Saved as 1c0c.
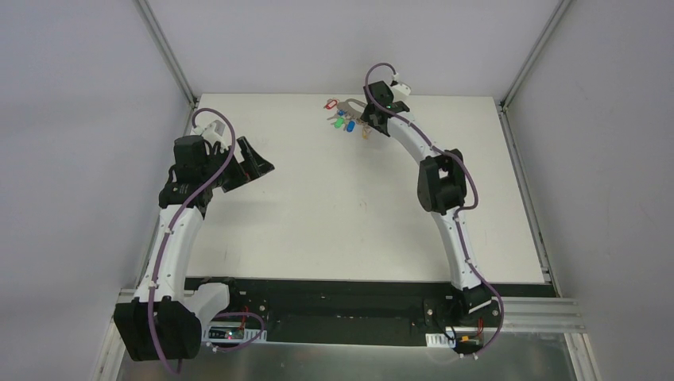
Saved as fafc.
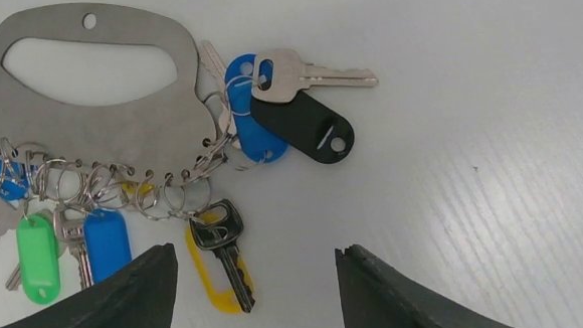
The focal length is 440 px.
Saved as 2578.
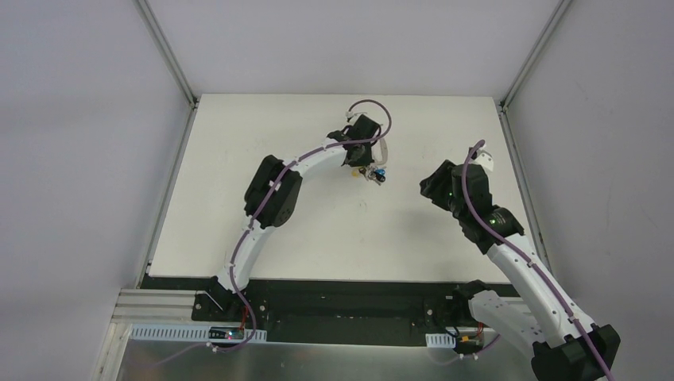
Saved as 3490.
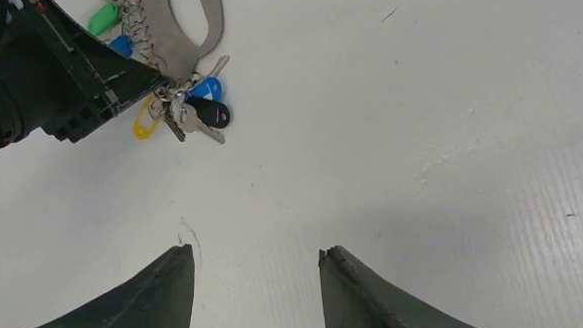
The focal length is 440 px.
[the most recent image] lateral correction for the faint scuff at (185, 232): left
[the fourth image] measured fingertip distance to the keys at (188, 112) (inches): 10.3
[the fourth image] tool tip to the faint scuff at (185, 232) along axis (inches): 5.6
